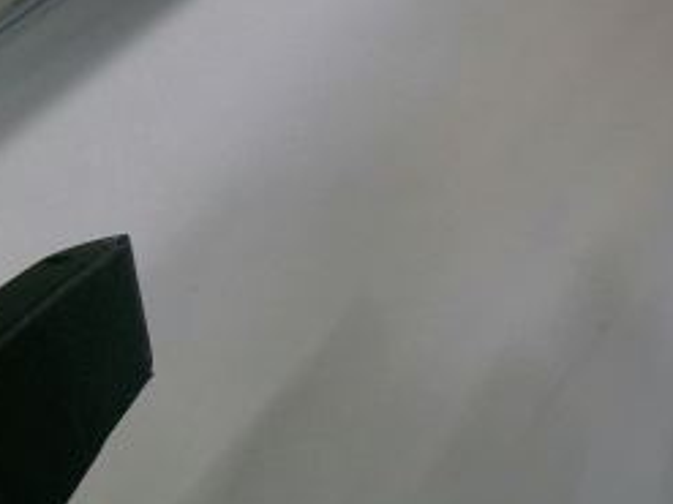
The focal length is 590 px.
Compare the depth of point (6, 36) and point (440, 23); which is closer to the camera?

point (440, 23)

Need the camera-distance difference: point (4, 14) minus point (587, 77). Answer in inches. Digits only.

1.8

Estimate the real-world distance between point (587, 77) and point (404, 399). Answer in inches. Digits only.

4.0

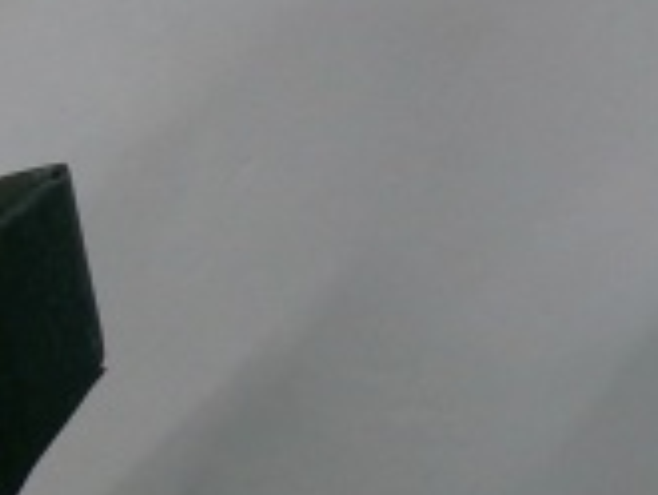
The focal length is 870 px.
Compare the depth of point (161, 401) and point (113, 97); which is closer to the camera?

point (161, 401)

Estimate the real-world distance between point (536, 249) and point (161, 401). Answer in inches. Digits only.

2.2

